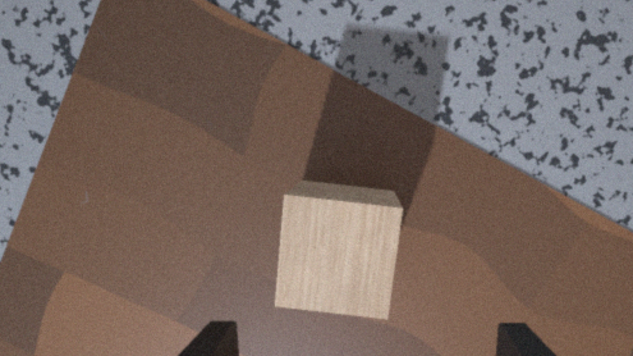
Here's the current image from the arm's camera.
Q1. Going 0.7 inches along the direction the fingers point: short of the cube @ (338,249) still? (Y/N)
A1. Y

Q2. What would it take, sideways and vertically, for the arm to point at the cube @ (338,249)? (Unit: inches)
A2. 0.4 inches to the left; 0.6 inches up

